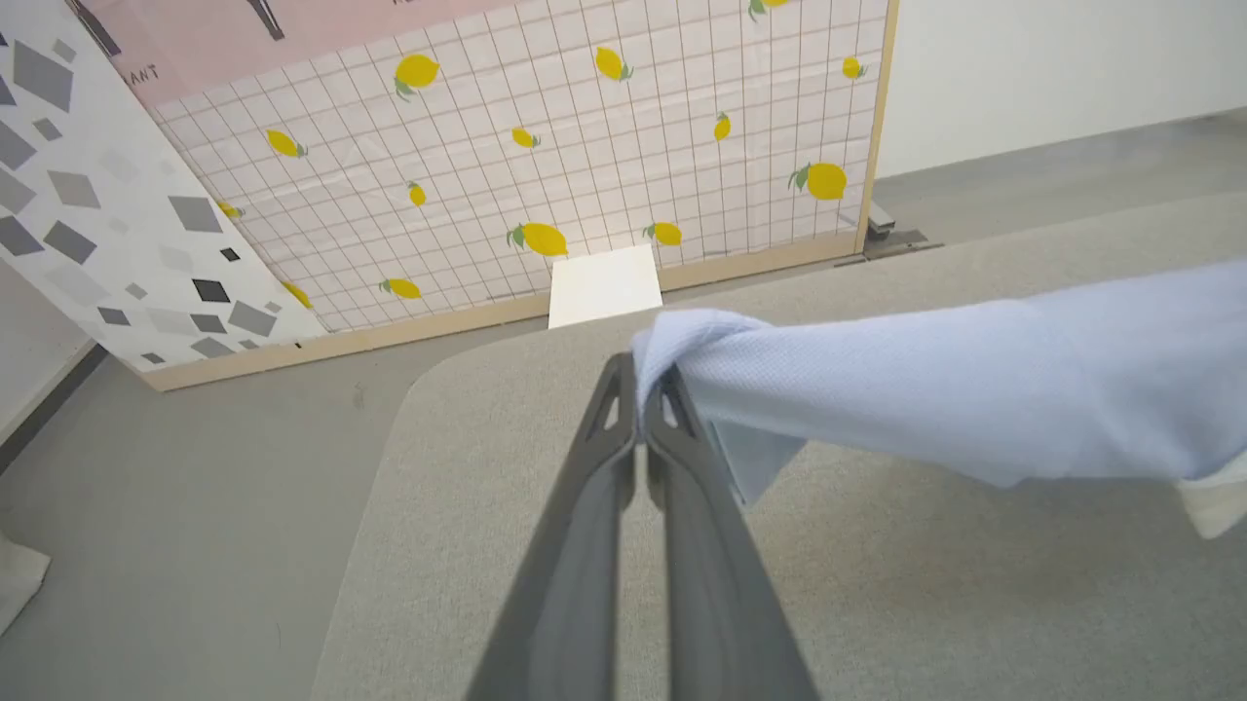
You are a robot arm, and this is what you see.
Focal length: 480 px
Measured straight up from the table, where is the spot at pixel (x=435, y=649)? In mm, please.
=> 0
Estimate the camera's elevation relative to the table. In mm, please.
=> 352
